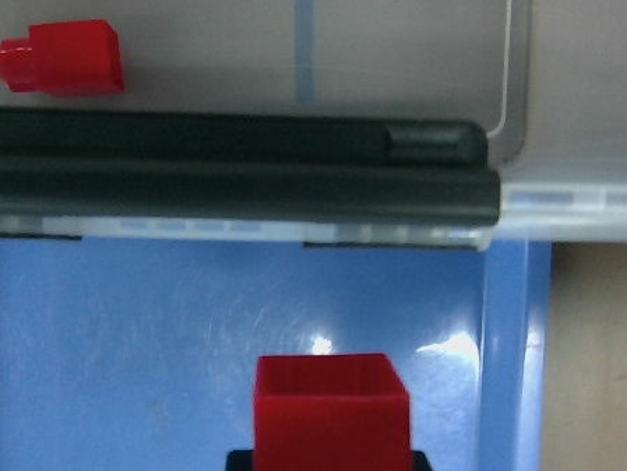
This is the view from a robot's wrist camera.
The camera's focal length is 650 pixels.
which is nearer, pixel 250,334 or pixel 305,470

pixel 305,470

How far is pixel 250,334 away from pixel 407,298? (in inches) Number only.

3.5

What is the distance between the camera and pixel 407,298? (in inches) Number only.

14.2

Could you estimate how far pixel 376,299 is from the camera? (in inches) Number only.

14.2

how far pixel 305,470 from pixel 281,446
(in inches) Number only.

0.3

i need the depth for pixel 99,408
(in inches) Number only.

13.8

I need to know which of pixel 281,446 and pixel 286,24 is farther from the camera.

pixel 286,24

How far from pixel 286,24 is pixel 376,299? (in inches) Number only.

6.1

